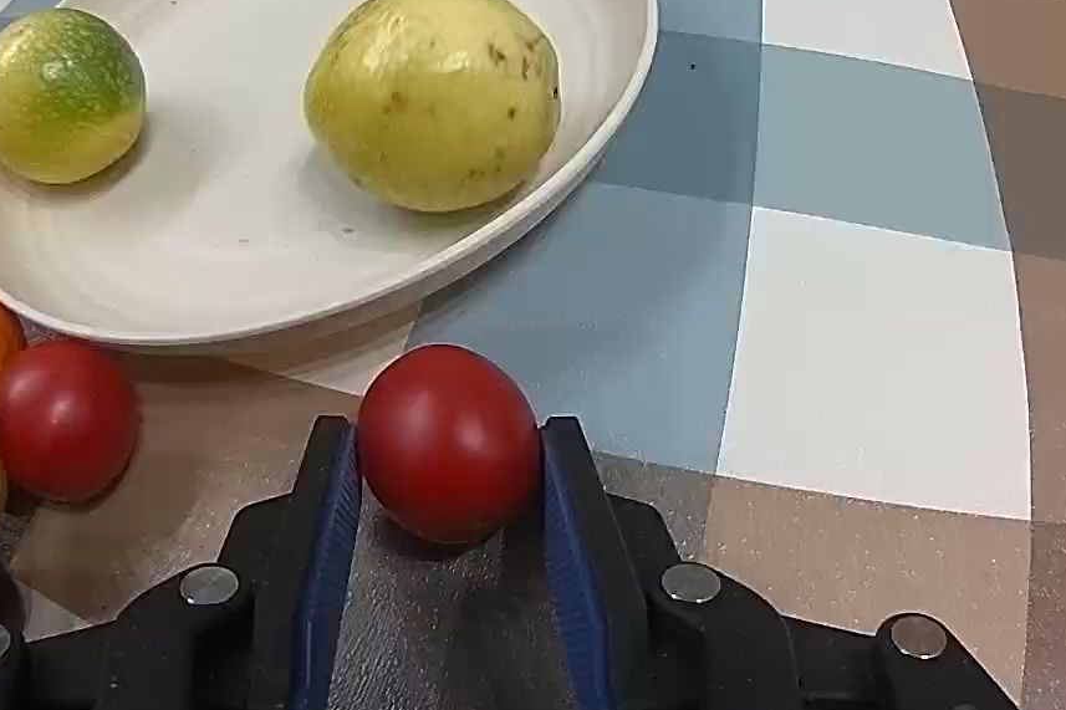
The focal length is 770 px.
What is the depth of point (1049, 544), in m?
0.113
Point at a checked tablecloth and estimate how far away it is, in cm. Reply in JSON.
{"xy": [907, 267], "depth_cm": 16.2}
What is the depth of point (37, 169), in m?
0.203
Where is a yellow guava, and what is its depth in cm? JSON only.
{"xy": [434, 96], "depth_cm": 15.8}
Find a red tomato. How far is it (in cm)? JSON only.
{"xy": [449, 444], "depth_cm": 11.7}
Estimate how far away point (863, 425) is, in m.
0.141
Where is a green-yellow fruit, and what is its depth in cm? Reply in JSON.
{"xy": [61, 96], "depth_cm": 19.5}
